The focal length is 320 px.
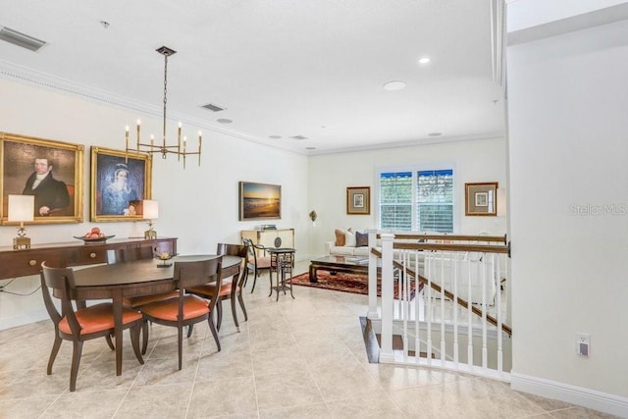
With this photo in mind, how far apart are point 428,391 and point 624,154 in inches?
78.9

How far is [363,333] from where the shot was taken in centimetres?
340

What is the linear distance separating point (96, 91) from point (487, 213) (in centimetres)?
697

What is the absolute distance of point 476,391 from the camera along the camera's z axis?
2297mm

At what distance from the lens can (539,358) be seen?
7.41ft

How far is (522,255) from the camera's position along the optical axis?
7.57 feet

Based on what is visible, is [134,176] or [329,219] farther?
[329,219]

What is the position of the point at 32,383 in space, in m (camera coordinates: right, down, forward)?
(-2.07, 1.28, 2.39)

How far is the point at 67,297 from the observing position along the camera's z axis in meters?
2.29

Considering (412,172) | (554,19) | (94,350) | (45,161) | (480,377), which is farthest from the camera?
(412,172)

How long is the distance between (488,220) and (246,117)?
5.17m

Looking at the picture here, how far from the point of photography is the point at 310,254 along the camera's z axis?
28.3 ft

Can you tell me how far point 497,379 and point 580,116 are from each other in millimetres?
1947

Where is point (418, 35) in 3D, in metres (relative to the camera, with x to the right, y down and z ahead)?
(0.93, -1.54, 2.88)

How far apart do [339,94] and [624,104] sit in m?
2.94

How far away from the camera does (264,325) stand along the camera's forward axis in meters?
3.63

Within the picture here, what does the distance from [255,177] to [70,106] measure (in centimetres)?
346

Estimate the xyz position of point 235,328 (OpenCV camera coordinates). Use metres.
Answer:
(-0.86, 1.29, 3.51)

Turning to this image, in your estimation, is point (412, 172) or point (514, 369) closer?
point (514, 369)

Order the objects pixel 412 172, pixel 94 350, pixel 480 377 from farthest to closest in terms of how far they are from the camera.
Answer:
pixel 412 172 → pixel 94 350 → pixel 480 377

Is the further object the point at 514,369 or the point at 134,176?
the point at 134,176

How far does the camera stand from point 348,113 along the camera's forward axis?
5.16m

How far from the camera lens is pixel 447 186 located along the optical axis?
23.2 feet
